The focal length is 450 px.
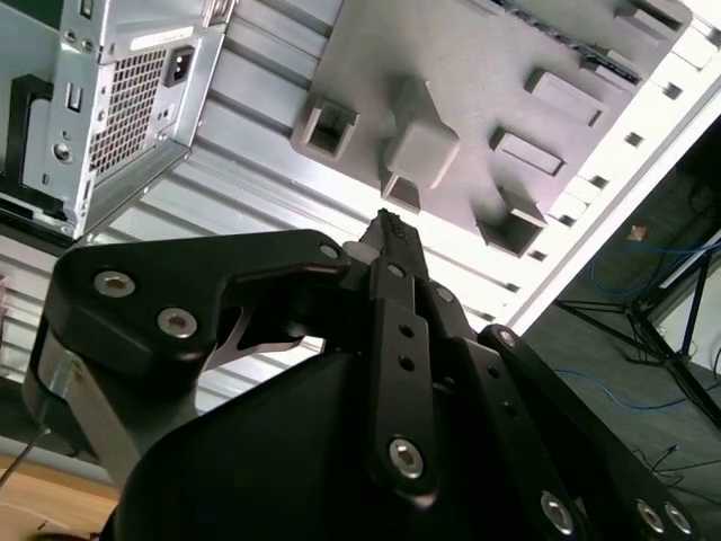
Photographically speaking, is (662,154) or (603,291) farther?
(603,291)

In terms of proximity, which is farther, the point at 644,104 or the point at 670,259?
the point at 670,259

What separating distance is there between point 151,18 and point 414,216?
24.3cm

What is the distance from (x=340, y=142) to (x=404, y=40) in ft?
0.28

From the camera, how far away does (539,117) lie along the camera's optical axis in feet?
1.09

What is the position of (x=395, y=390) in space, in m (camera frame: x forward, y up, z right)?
(0.078, -0.021, 0.006)

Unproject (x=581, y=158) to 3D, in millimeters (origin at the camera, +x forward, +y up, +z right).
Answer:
(348, 85, 175)

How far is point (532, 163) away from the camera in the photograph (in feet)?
1.12

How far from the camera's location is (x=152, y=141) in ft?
1.02

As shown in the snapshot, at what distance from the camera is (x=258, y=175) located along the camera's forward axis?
37.2 centimetres

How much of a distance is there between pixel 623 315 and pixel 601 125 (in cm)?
121.1

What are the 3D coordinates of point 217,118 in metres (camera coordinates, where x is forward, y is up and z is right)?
(0.349, 0.116, -0.111)

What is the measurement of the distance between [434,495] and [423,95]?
0.26 meters

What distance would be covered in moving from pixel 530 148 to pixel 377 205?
0.420ft

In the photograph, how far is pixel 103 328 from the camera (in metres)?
0.07

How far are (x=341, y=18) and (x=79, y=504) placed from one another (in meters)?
0.96

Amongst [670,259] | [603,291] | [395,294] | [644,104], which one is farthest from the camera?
[603,291]

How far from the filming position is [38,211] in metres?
0.21

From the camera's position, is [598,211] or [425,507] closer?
[425,507]

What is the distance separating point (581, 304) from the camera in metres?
1.33

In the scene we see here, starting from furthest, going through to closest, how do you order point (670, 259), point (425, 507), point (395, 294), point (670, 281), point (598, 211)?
1. point (670, 259)
2. point (670, 281)
3. point (598, 211)
4. point (395, 294)
5. point (425, 507)

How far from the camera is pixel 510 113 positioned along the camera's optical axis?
33.2cm

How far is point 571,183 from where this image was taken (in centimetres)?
36.5
